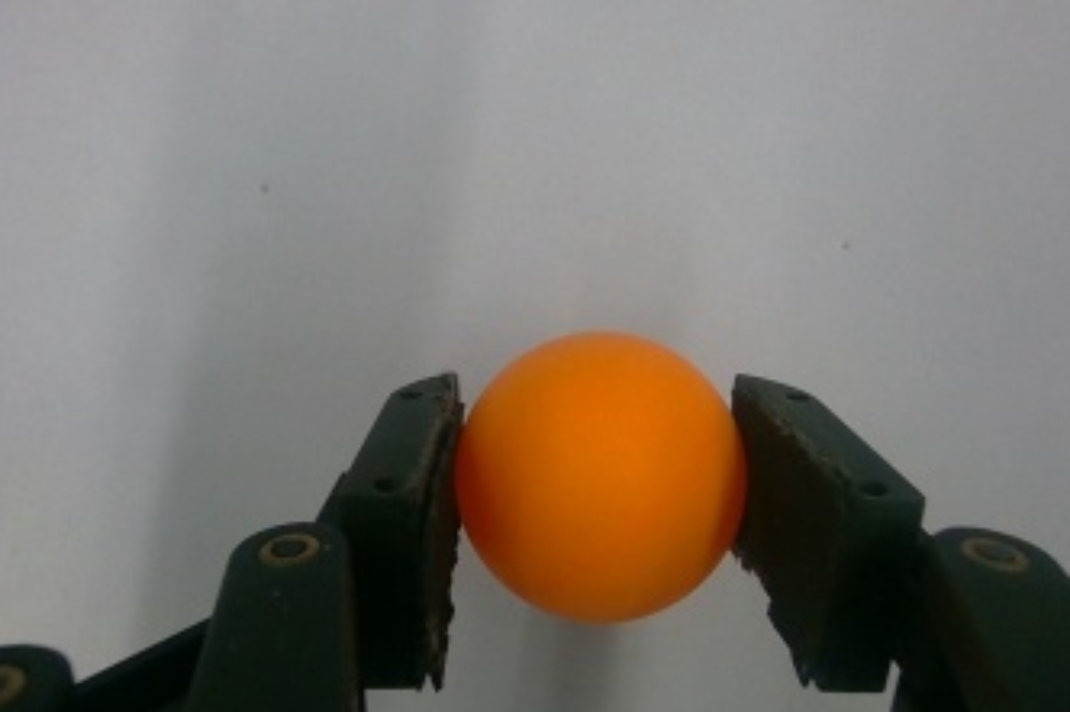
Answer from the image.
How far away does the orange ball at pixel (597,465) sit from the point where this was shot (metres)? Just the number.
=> 0.075
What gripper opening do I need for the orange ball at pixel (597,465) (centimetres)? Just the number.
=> 3.4
